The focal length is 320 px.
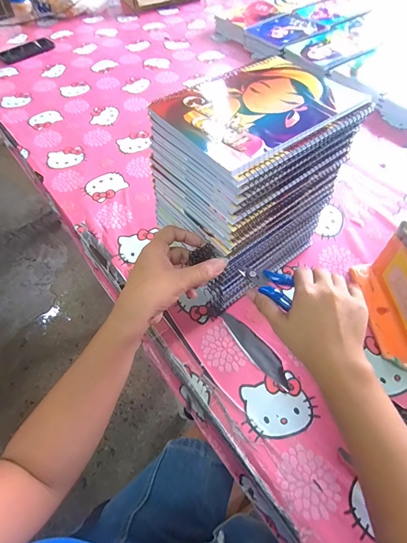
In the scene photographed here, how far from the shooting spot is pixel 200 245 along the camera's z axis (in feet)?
1.25

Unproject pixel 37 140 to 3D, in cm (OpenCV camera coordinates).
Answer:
(-38.2, -30.1, 73.7)

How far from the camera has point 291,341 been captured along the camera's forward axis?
12.60 inches

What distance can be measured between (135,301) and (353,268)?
0.35 m

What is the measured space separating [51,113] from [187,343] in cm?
71.5

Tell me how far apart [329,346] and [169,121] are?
11.02 inches

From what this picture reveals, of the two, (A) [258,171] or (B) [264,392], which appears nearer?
(A) [258,171]

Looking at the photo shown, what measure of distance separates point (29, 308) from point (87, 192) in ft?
3.56

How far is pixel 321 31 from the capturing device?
3.035 feet

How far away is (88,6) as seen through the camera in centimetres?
116.5

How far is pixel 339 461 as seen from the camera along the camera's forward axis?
1.159 feet

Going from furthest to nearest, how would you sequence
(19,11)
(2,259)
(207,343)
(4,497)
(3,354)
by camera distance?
(2,259) → (3,354) → (19,11) → (207,343) → (4,497)

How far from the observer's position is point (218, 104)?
1.165 ft

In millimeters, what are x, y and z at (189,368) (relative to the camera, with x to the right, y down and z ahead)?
(-18, 127, 419)

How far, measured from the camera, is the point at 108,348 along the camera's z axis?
315 mm

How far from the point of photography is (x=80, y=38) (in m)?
1.07

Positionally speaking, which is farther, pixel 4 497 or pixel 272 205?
pixel 272 205

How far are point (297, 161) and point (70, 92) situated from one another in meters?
0.79

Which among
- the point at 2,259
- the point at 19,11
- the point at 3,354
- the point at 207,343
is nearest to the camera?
the point at 207,343

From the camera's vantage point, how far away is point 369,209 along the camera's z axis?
576 millimetres

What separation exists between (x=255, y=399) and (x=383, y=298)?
23.5 centimetres

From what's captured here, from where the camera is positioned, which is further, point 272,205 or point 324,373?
point 272,205

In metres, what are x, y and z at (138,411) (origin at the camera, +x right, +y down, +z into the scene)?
(-0.243, 0.519, 1.196)
